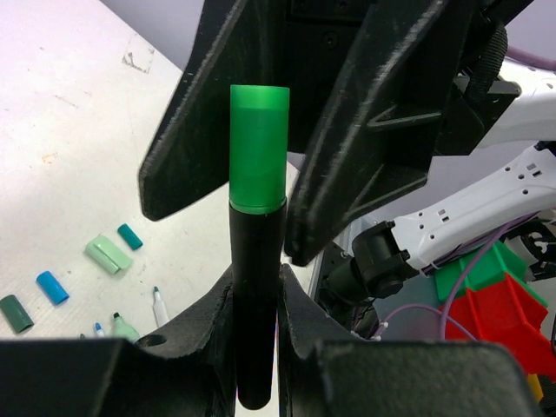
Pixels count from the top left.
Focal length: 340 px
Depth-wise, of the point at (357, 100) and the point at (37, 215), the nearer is the point at (357, 100).
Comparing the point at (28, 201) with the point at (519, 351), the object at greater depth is the point at (519, 351).
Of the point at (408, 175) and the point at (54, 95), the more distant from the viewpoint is the point at (54, 95).
